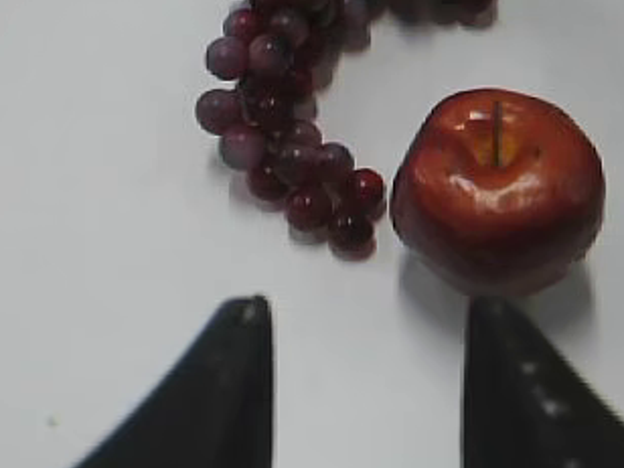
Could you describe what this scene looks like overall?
A shiny red apple and dark red and purple grapes lie on a plain white surface. Two dark, blurry gripper fingers reach in from the bottom edge of the view.

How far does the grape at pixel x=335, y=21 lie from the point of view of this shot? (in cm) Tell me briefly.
45.5 centimetres from the camera.

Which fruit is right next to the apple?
The grapes, to its left.

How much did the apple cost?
Can't tell from the photo.

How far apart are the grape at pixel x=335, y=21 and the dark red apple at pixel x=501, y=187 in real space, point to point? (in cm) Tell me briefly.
Approximately 16.4 centimetres.

